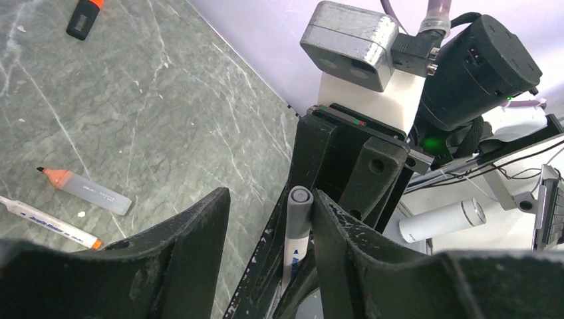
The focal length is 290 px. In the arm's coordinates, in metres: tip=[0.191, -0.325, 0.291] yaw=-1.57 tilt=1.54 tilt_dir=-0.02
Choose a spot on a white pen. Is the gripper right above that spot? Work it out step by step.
White pen: at (300, 197)
Going straight down, the gripper lands at: (269, 194)
Error right in the picture ≈ 0.003 m
Error up in the picture ≈ -0.009 m
Picture right, in the arm's axes = (cos(yaw), sin(yaw)) = (cos(-1.57), sin(-1.57)) = (0.001, -1.000)
Picture up, in the arm's axes = (-sin(yaw), cos(yaw)) = (1.000, 0.001)
Move = error right × picture right + error up × picture up = 0.003 × (0.001, -1.000) + (-0.009) × (1.000, 0.001) = (-0.009, -0.003) m
New position = tip + move = (0.191, -0.325) + (-0.009, -0.003) = (0.182, -0.328) m
Distance to move = √((-0.009)² + (-0.003)²) = 0.009 m
Lined up (within 0.02 m)? 0.009 < 0.02, so yes
